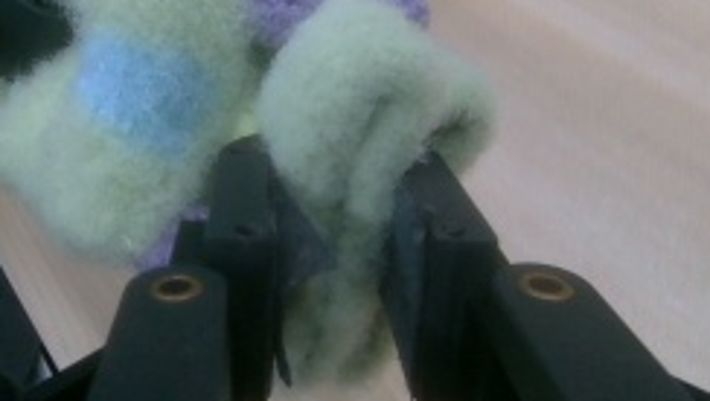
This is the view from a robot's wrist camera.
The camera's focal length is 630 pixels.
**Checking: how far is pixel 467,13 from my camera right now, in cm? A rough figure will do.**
20

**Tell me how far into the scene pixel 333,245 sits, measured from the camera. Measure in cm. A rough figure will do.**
9

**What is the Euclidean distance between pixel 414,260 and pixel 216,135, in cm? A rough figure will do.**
3

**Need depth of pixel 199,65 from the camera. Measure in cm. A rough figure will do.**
10

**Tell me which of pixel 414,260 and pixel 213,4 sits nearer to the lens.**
pixel 414,260

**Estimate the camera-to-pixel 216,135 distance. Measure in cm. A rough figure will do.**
9

